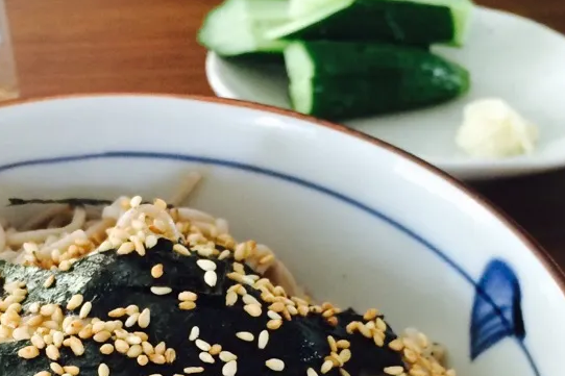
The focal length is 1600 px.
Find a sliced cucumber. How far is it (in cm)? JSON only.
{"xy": [372, 11], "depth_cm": 45.2}
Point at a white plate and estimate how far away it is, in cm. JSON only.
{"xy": [496, 70], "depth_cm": 45.5}
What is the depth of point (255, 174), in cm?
34.0
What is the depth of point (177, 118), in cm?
33.7
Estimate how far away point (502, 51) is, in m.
0.459
